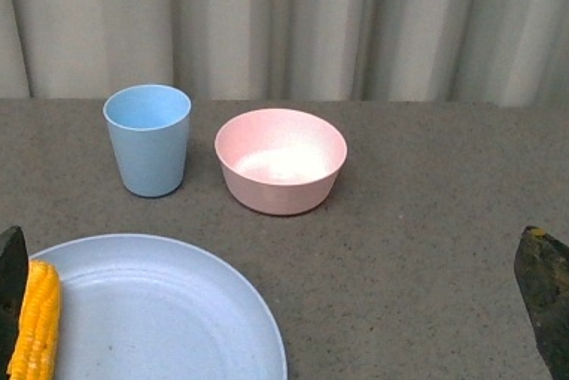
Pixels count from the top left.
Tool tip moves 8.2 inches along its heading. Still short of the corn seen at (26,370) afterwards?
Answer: no
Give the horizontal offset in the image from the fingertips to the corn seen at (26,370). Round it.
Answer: Just about 12 centimeters to the left.
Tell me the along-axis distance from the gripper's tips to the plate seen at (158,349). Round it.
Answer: The plate seen at (158,349): 19 centimeters.
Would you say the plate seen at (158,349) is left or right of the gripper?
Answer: Going by the photo, left.
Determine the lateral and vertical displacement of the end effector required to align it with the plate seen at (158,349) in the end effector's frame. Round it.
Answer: You'd move 4 centimeters to the left and 27 centimeters down.
